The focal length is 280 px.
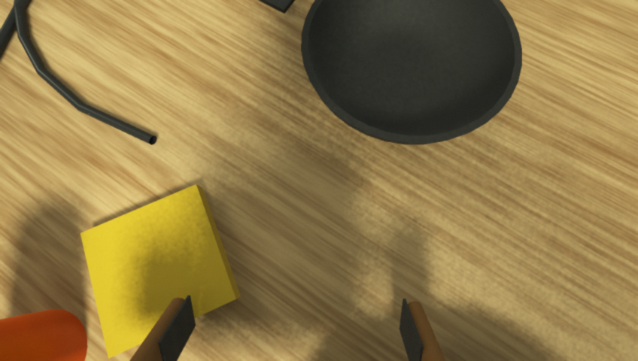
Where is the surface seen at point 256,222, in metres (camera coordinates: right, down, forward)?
(-0.028, 0.019, 0.128)

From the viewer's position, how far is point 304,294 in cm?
12.0

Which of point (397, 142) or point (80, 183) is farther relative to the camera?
point (80, 183)

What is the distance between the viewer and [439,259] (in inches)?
4.82

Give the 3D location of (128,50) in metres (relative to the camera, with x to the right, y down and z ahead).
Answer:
(-0.103, -0.070, 0.153)

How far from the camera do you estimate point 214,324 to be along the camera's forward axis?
0.385ft

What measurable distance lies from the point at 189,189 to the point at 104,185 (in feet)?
0.147

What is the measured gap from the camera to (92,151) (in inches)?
5.44

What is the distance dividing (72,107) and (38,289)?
88mm

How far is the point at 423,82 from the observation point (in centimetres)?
14.0

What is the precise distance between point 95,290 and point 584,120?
0.234m

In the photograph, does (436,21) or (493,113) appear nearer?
(493,113)

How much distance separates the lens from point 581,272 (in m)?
0.120

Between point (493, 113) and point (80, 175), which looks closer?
point (493, 113)

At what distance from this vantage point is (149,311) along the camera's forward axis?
11.3cm

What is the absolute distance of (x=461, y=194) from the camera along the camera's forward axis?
0.425 ft

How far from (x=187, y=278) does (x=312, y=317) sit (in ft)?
0.176
